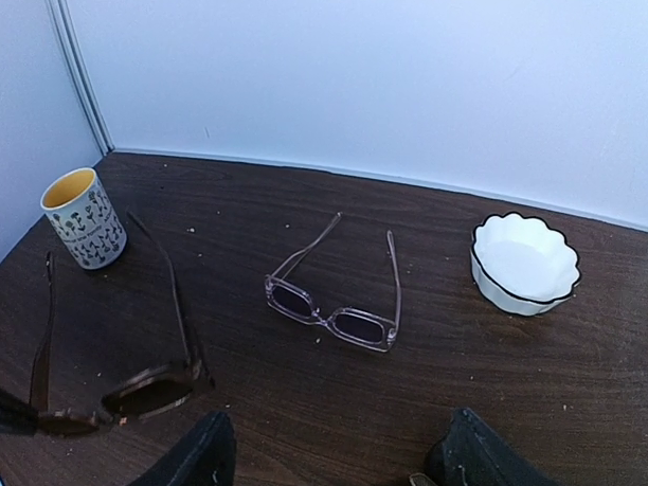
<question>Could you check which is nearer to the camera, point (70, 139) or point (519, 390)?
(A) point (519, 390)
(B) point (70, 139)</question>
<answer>A</answer>
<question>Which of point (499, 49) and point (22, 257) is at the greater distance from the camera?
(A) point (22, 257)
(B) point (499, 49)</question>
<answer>A</answer>
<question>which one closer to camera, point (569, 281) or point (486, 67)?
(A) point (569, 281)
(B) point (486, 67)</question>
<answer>A</answer>
